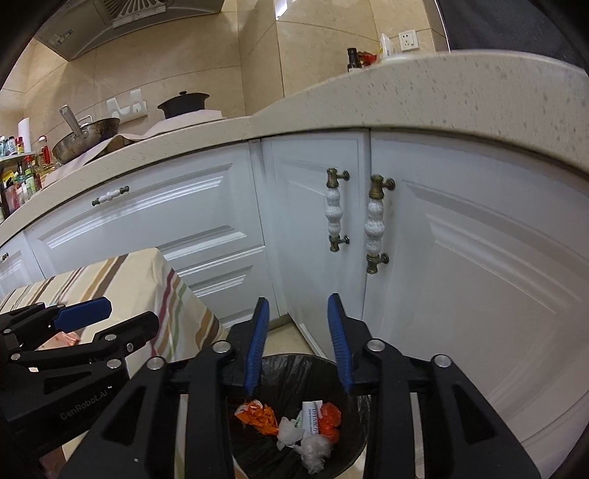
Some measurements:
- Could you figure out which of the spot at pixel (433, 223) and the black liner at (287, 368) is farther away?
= black liner at (287, 368)
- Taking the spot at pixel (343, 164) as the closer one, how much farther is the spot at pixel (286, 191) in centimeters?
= 21.9
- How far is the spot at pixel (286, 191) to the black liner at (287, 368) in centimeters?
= 37.4
